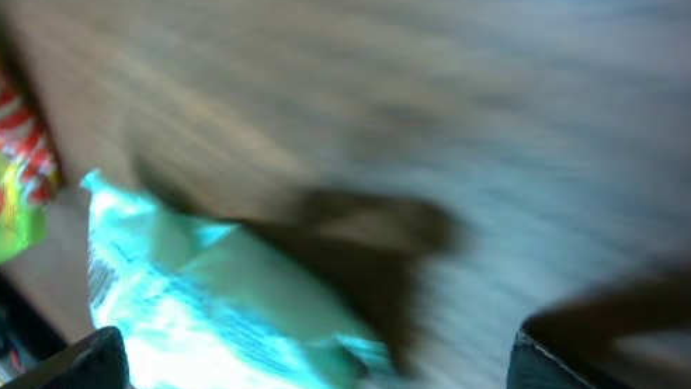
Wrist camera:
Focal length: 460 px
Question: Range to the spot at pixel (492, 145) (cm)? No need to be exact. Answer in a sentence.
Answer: The depth of the spot at pixel (492, 145) is 8cm.

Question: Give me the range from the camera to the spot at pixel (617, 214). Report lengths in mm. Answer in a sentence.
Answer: The spot at pixel (617, 214) has a depth from the camera of 74mm.

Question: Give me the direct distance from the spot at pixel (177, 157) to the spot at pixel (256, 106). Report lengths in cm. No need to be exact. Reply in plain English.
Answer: Straight-line distance, the spot at pixel (177, 157) to the spot at pixel (256, 106): 5cm.

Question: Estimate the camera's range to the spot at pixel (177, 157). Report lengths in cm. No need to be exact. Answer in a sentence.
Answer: The spot at pixel (177, 157) lies at roughly 14cm from the camera.

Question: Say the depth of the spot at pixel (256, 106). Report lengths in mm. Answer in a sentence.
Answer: Looking through the camera, the spot at pixel (256, 106) is about 109mm away.

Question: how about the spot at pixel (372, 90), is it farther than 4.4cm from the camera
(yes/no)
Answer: Yes.

